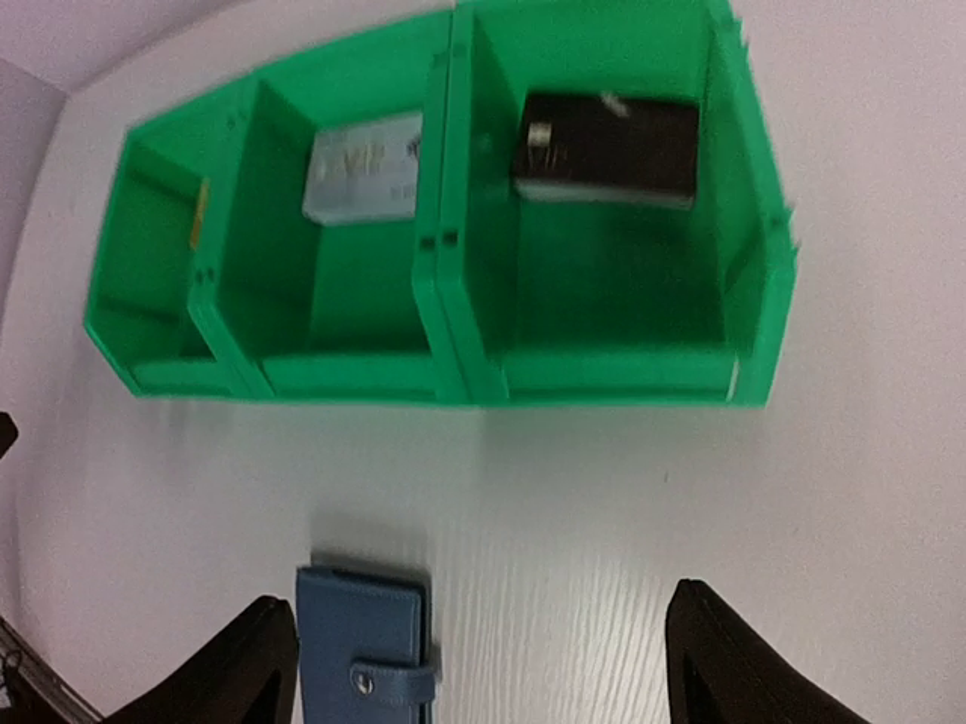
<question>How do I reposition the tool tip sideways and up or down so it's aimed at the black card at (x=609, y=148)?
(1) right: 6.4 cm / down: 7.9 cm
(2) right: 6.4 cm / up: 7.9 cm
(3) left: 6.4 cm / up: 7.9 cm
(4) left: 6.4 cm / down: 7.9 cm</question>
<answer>(2) right: 6.4 cm / up: 7.9 cm</answer>
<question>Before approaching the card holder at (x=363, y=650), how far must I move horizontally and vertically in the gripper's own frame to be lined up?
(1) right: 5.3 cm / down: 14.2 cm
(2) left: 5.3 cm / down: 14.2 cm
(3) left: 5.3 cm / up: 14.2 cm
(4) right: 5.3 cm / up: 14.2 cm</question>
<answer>(2) left: 5.3 cm / down: 14.2 cm</answer>
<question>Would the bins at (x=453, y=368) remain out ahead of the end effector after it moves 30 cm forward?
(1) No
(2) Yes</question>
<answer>(1) No</answer>
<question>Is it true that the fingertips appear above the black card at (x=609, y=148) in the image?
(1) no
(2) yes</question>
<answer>(1) no</answer>
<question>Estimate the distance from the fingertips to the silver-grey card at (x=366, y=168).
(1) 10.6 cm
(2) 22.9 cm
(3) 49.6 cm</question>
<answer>(2) 22.9 cm</answer>
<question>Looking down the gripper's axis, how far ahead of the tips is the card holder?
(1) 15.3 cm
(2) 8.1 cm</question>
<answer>(2) 8.1 cm</answer>
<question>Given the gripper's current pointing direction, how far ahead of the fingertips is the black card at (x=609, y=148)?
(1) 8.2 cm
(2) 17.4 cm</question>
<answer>(2) 17.4 cm</answer>
